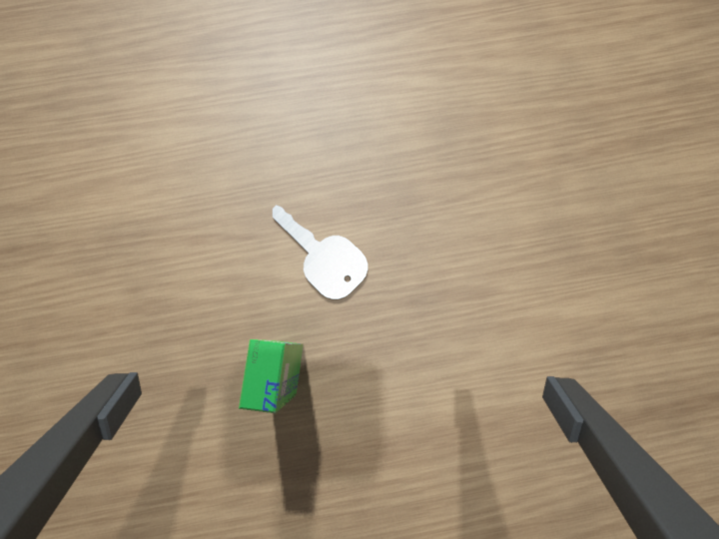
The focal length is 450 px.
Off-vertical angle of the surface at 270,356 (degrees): 90
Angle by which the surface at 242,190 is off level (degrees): 0
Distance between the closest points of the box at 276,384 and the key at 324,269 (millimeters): 25
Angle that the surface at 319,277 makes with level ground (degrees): 0
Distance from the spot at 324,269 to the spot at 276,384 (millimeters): 75
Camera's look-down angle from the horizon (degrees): 80
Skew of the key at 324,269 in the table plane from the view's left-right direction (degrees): 45
